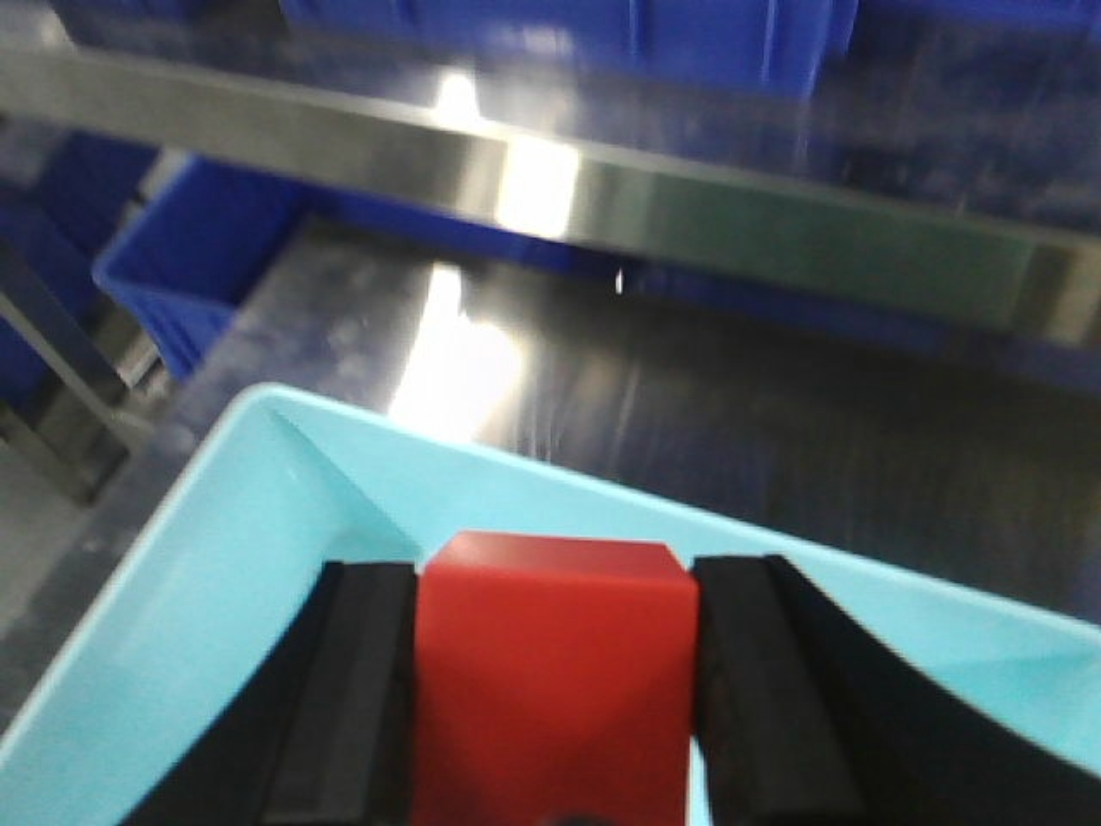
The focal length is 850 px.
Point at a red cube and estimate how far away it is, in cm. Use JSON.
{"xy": [556, 644], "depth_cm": 10.2}
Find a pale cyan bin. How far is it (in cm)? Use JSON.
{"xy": [303, 480], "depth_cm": 36.6}
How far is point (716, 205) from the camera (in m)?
0.384
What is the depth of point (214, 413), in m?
0.474
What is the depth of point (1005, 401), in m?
0.439
